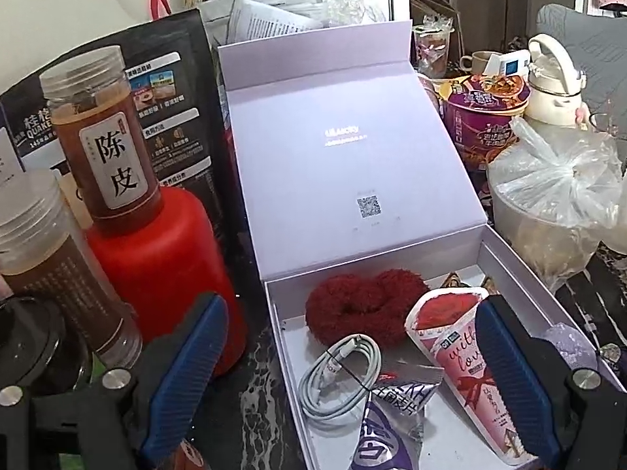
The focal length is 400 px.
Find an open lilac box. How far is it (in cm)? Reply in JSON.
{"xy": [278, 336], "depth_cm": 29.5}
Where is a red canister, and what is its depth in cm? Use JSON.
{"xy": [152, 270], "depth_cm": 23.9}
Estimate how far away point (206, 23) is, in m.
0.56
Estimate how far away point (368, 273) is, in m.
0.36
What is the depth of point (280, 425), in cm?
27.8
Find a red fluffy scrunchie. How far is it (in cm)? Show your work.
Position in the image: (365, 304)
Opposite edges: (305, 309), (411, 309)
Span in pixels = 411 - 305 = 106 px
Real span ≈ 8.6 cm
Depth = focal length · real span / span in pixels = 400 · 8.6 / 106 = 32.5 cm
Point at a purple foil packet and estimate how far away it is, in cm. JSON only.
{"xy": [382, 460], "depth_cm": 21.5}
